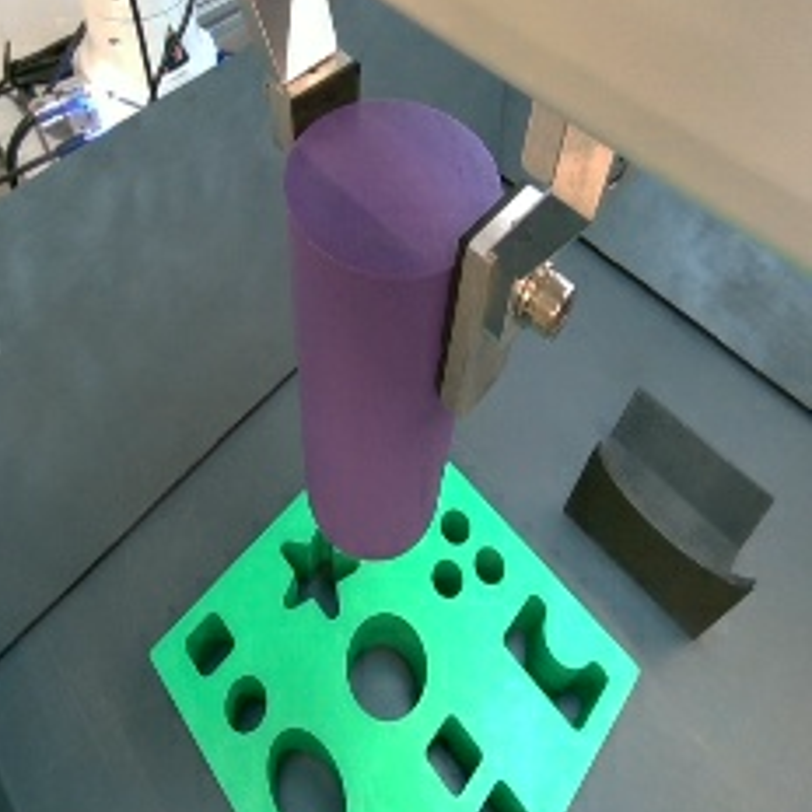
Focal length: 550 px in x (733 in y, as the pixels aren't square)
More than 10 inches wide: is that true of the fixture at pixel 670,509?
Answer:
No
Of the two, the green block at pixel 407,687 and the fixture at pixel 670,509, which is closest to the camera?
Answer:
green block
